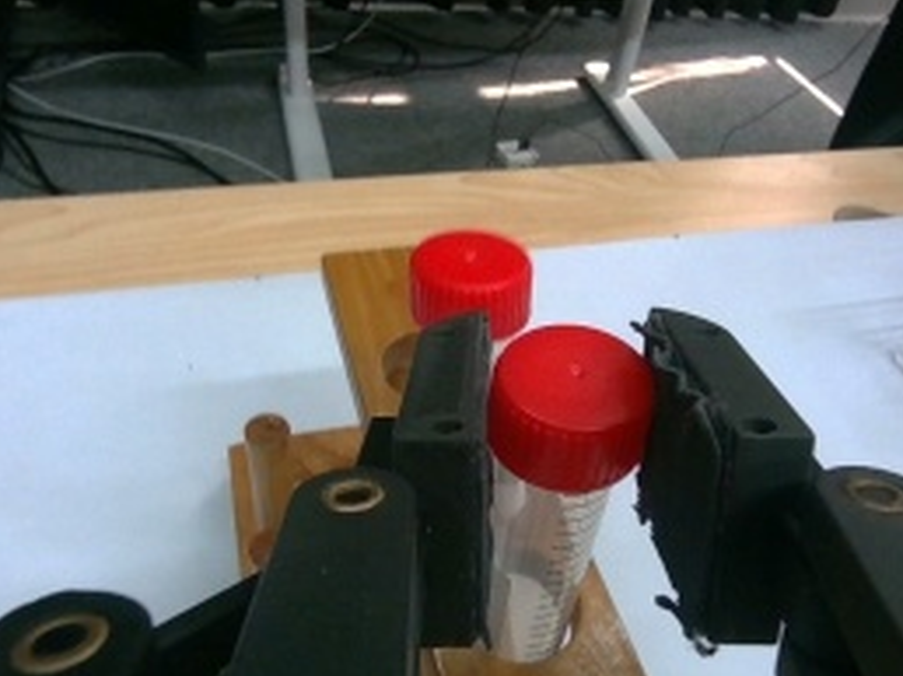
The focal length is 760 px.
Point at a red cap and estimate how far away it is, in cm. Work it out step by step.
Location: (572, 376)
Edges: (564, 492), (577, 328)
Apparent size = √((577 − 564)² + (492 − 328)²) = 165 px
True size ≈ 2.0 cm
Distance from the camera = focal length × true size / apparent size = 760 × 2.0 / 165 = 9.2 cm
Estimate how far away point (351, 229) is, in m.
0.379
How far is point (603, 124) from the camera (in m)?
1.755
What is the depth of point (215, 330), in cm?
29.0
